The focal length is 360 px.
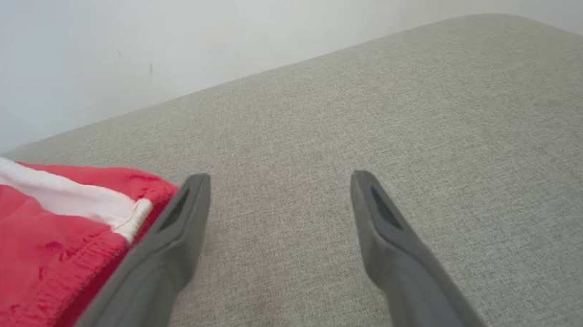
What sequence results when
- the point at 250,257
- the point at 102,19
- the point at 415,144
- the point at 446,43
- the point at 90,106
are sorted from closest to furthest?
the point at 250,257, the point at 415,144, the point at 446,43, the point at 102,19, the point at 90,106

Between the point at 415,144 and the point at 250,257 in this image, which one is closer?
the point at 250,257

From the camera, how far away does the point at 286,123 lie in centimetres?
28.7

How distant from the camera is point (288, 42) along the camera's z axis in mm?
570

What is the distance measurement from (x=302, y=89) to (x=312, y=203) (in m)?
0.161

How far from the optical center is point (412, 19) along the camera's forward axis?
576 mm

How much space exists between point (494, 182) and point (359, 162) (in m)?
0.077

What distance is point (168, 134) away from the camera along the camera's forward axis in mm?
319

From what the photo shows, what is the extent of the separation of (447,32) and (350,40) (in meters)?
0.210

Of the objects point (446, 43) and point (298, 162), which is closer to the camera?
point (298, 162)

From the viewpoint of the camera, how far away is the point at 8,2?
49.3cm

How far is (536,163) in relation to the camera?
198 mm

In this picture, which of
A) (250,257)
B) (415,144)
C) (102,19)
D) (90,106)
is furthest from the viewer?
(90,106)

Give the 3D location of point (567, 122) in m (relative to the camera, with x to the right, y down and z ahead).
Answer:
(0.178, -0.027, 0.222)

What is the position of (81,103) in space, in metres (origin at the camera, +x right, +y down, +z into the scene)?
(-0.344, -0.099, 0.577)

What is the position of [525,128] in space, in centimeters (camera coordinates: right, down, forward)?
(15.1, -2.3, 22.3)

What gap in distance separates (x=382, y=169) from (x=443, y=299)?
15.6cm

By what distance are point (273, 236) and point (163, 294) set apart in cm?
12.0

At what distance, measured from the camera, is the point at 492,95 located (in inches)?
10.25

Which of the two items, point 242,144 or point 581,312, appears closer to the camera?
point 581,312

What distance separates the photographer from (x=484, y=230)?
17.1cm

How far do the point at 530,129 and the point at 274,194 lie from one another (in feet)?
0.553

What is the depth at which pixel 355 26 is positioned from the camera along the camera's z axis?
0.572 metres
